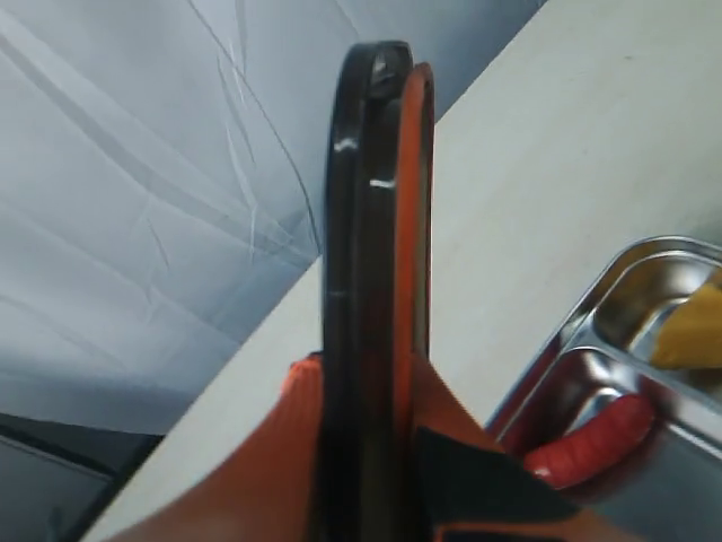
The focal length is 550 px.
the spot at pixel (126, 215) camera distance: 62.0 cm.
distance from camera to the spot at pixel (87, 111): 56.6 cm.
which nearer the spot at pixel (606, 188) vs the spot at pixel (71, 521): The spot at pixel (606, 188).
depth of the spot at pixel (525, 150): 59.3 cm.
